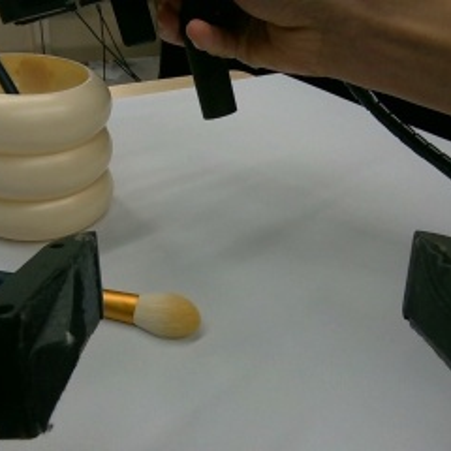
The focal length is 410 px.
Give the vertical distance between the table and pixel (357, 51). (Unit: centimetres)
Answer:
14.1 centimetres
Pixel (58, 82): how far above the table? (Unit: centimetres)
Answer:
8.2 centimetres
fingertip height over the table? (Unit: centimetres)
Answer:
11.3 centimetres
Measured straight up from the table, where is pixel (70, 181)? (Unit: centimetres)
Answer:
4.6 centimetres
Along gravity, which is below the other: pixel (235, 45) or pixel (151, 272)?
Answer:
Pixel (151, 272)
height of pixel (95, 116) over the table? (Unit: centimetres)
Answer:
8.2 centimetres
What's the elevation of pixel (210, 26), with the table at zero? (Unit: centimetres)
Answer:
13.8 centimetres
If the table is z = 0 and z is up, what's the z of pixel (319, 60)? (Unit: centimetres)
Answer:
13.2 centimetres
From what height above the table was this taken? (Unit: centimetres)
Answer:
18.2 centimetres
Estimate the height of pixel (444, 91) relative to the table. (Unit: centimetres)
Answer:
13.2 centimetres
